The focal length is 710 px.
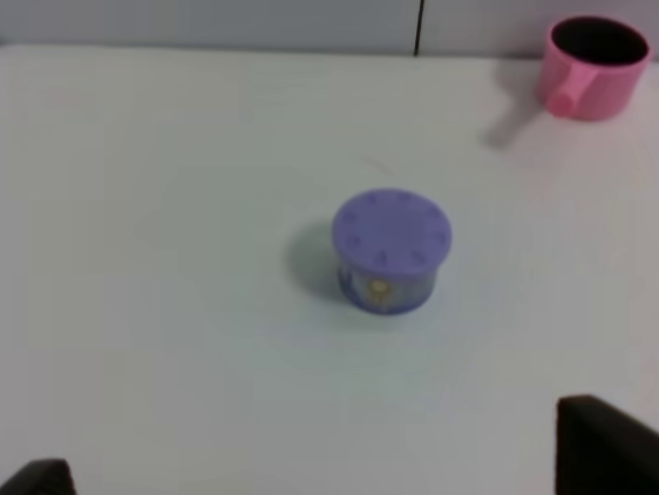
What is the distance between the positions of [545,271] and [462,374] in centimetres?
10.0

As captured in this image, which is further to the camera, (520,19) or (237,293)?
(520,19)

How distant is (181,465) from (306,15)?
0.392m

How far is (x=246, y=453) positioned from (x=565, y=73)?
1.218 feet

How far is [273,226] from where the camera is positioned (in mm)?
472

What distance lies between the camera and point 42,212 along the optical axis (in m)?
0.479

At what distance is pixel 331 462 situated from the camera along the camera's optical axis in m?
0.354

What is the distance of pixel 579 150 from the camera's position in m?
0.534

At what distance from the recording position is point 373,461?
0.355m

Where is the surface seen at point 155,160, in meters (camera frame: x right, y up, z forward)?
(-0.126, 0.063, 0.519)

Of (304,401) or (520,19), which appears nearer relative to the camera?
(304,401)

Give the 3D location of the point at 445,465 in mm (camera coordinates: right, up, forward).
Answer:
(58, -109, 354)

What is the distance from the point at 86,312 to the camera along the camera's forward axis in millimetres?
420

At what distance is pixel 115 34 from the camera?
61.3cm

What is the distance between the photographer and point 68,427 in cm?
36.6

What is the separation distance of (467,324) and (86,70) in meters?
0.387

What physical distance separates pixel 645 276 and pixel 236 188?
27.5 centimetres

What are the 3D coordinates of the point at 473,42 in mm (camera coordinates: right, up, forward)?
(123, 174, 613)

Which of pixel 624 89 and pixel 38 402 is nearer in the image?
pixel 38 402

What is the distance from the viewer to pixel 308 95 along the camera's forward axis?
1.905 ft

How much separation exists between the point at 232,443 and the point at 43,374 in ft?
0.374
